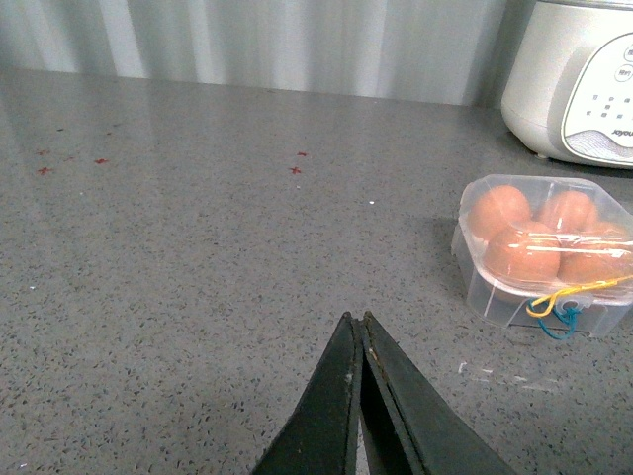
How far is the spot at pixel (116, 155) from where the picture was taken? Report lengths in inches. Roughly 17.3 inches.
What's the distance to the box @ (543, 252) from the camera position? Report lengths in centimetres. Roughly 23.0 centimetres.
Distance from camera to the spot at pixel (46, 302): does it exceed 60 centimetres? No.
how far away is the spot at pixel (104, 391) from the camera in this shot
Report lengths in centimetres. Roughly 20.2 centimetres.
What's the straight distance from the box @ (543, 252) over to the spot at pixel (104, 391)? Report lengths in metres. Roughly 0.254 metres.
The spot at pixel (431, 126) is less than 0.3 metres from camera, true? No.
